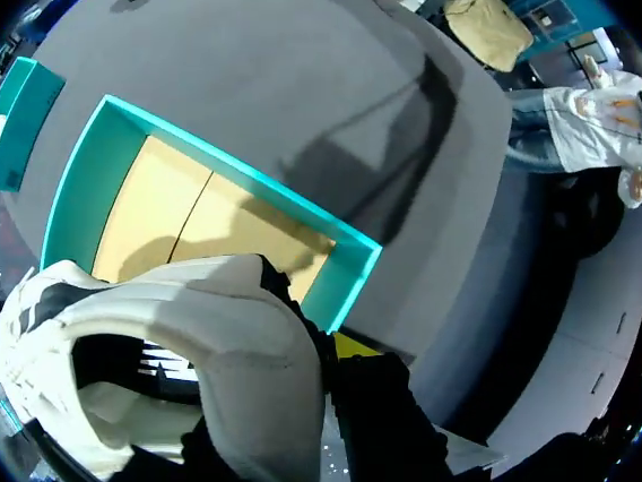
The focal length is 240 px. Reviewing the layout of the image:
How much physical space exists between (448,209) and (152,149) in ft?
1.726

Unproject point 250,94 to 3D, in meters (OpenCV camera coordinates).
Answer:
(-0.113, -0.235, 0.321)

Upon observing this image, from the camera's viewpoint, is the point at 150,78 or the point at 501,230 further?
the point at 501,230

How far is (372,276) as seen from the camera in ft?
1.241

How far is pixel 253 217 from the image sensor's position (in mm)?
333

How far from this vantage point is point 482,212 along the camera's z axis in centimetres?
42.4

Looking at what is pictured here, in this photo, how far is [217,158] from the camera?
7.80 inches

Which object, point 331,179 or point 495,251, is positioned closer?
point 331,179

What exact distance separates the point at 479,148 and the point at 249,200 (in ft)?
1.589

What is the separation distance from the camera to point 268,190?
0.225 m

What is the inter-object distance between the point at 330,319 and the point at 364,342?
0.625ft

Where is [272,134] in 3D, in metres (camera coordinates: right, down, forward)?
(-0.073, -0.162, 0.333)

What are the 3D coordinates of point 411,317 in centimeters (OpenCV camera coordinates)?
(16.6, 13.9, 40.0)

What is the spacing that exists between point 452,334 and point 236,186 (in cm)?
123.5

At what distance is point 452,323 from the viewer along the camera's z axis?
3.454 ft

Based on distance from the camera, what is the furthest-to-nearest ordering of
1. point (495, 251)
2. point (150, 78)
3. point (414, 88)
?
point (495, 251)
point (414, 88)
point (150, 78)

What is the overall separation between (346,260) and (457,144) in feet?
1.155

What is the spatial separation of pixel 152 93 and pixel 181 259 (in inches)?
11.99

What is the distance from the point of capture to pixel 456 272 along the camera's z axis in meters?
0.416

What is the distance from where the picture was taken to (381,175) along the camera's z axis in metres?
0.371

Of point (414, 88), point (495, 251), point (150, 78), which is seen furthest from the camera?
point (495, 251)

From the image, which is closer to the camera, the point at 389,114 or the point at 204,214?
the point at 204,214

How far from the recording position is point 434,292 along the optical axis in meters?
0.407
